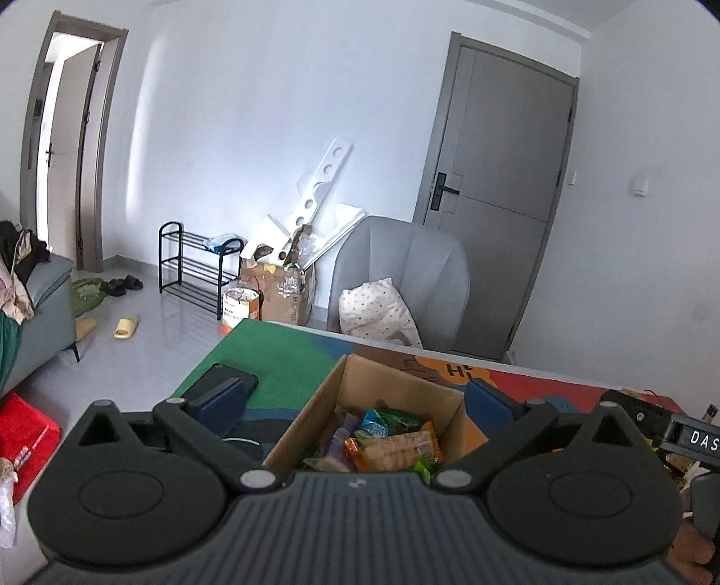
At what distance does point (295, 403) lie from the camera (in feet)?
1.501

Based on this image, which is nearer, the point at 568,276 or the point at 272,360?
the point at 272,360

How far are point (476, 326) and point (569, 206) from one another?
1.010m

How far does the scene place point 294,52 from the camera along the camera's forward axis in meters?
1.685

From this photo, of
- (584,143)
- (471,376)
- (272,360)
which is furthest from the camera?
(584,143)

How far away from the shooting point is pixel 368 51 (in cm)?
164.1

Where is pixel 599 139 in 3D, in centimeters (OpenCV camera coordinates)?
(131.3, -88.0, 130.5)

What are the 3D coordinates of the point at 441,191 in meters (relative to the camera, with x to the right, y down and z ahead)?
(0.508, -0.663, 1.902)

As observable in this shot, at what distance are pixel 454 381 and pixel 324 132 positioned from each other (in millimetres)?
1776

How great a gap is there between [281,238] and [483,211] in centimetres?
122.7

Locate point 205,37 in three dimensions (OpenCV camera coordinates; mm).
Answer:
(-1084, -1902, 1664)

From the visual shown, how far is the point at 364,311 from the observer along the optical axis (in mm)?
1078

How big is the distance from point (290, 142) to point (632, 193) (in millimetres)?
1907

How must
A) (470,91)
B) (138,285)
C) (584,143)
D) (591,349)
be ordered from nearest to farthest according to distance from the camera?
(591,349)
(584,143)
(470,91)
(138,285)

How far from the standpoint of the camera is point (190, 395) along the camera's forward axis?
0.400 m

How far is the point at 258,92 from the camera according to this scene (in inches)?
71.00

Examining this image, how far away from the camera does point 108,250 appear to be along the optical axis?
7.490 feet

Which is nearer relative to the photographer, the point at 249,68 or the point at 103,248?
the point at 249,68

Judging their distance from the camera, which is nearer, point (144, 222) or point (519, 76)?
point (519, 76)

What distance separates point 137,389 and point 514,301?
225.7 cm

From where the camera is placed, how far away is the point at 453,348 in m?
2.250

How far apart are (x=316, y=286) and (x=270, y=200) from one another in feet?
2.081

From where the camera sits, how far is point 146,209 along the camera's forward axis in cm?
218.7
